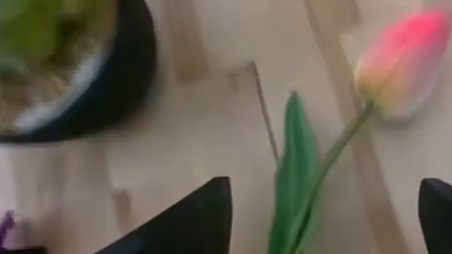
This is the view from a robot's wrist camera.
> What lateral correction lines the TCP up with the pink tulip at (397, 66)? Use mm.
Right: 34 mm
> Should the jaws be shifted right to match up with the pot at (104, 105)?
No
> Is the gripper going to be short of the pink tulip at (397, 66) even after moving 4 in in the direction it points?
No
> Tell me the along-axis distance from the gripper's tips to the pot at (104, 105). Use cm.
7.4 cm
